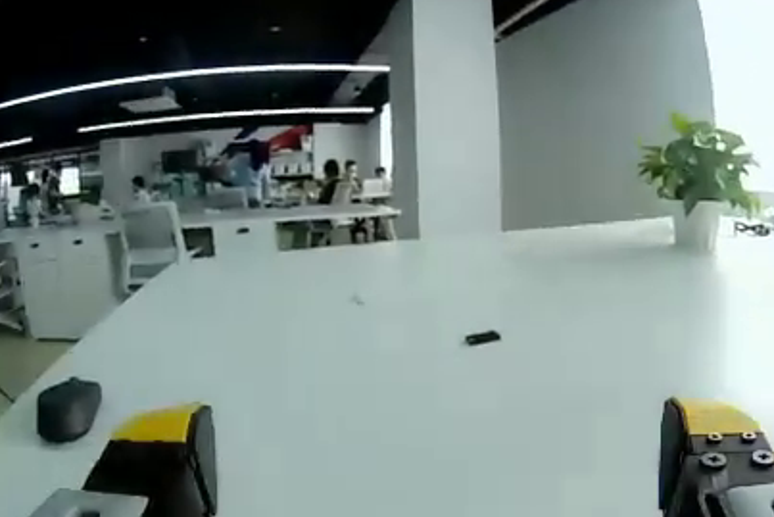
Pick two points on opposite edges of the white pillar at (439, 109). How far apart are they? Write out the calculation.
Actual size ~ 88.5 cm
Opposite edges: (392, 112), (495, 106)
Apparent size = sqrt((495 - 392)**2 + (112 - 106)**2) = 103 px
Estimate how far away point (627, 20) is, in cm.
255.4
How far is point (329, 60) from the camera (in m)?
4.56
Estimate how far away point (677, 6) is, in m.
2.12
